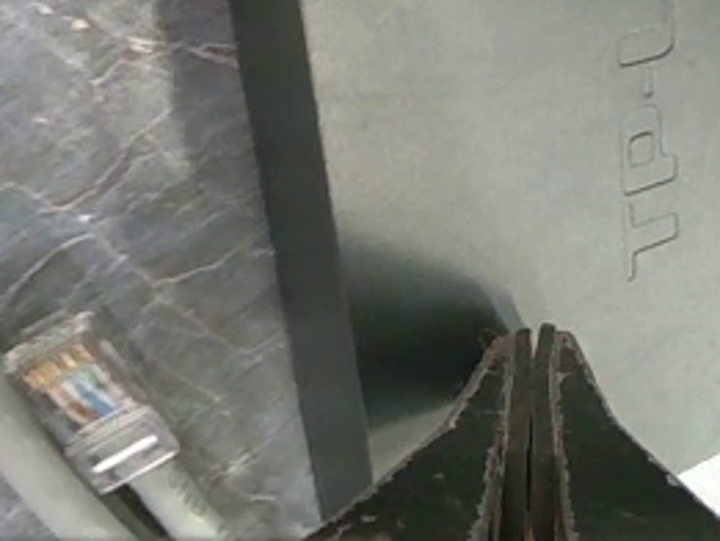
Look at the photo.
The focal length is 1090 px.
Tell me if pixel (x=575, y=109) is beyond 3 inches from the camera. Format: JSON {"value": true}
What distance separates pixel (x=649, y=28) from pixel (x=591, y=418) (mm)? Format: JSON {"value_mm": 60}
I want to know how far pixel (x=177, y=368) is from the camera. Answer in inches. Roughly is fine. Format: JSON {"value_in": 6}
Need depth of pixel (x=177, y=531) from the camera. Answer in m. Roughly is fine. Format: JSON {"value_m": 0.16}
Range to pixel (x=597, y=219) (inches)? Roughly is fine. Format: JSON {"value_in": 6}
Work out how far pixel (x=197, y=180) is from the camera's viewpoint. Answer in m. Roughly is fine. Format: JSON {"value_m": 0.15}
